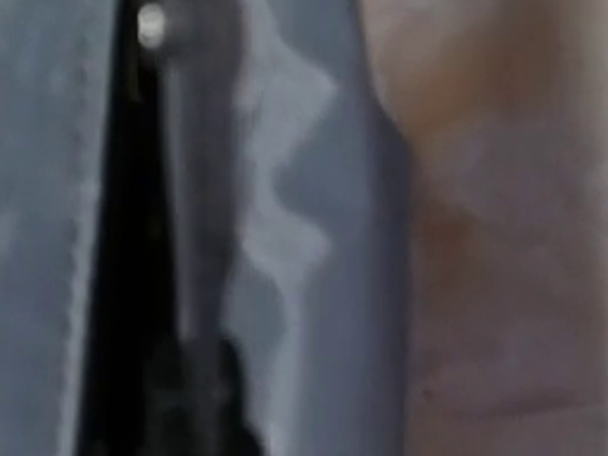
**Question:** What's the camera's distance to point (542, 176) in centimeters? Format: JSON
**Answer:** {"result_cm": 25.3}

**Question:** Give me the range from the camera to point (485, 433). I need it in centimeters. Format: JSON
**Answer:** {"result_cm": 24.3}

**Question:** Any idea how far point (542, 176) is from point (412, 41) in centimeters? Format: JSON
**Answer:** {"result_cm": 4.0}

